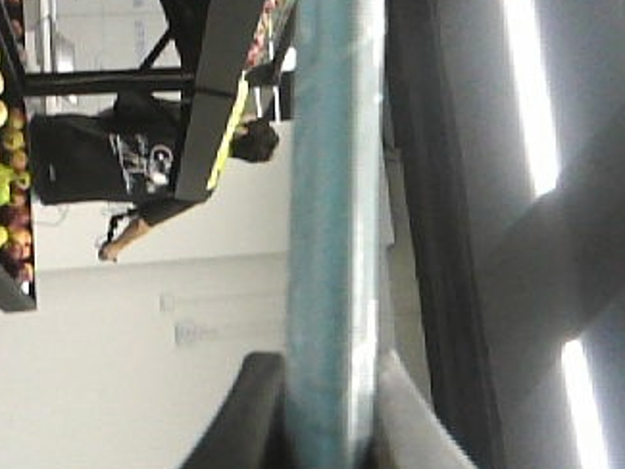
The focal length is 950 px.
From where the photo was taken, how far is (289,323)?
9.2cm

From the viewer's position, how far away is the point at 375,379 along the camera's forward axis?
108mm

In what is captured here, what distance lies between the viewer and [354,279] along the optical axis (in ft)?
0.293

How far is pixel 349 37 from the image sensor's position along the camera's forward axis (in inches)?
3.53

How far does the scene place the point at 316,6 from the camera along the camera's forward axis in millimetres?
91

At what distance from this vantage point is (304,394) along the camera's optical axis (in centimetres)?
10.8

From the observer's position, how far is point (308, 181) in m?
0.090

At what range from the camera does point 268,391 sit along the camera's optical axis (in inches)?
4.10

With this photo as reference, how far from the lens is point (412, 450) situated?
9.3 centimetres

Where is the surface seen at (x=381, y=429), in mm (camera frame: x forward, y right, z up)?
(97, 7, -19)
